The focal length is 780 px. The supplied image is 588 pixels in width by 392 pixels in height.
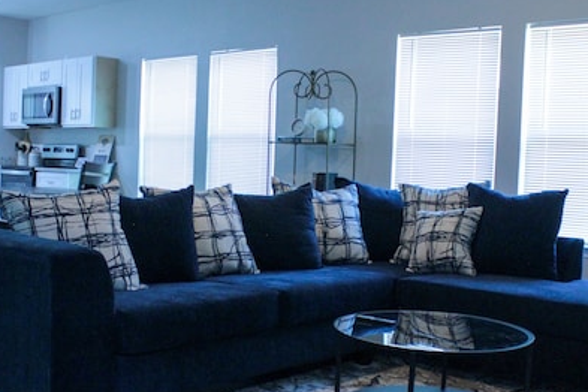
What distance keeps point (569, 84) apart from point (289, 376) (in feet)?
8.86

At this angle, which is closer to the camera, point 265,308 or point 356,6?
point 265,308

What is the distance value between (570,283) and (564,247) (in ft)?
0.99

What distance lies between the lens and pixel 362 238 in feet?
15.6

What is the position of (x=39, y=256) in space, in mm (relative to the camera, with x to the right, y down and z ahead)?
(-912, 217, 2777)

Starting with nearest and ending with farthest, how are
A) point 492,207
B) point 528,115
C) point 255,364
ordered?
point 255,364, point 492,207, point 528,115

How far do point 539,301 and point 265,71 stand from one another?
367cm

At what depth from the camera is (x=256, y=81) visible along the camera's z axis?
266 inches

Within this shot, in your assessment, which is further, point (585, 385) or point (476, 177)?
point (476, 177)

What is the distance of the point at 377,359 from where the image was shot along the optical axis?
4.26m

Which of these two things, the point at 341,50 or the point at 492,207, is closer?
the point at 492,207

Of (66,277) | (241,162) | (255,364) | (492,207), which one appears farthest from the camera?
(241,162)

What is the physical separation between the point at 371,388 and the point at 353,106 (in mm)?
3205

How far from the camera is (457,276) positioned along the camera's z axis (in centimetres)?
427

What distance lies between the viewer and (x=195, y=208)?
13.2 ft

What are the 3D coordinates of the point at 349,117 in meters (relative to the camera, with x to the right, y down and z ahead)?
(0.43, -0.61, 6.13)

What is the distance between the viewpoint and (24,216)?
10.8ft

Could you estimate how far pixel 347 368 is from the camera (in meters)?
4.05

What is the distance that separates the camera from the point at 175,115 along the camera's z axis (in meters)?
7.50

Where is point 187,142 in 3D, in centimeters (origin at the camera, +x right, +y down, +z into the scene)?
(-101, -50, 741)

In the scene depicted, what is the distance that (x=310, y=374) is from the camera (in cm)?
392

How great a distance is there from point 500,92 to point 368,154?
1119 millimetres

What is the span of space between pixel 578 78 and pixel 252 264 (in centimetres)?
249
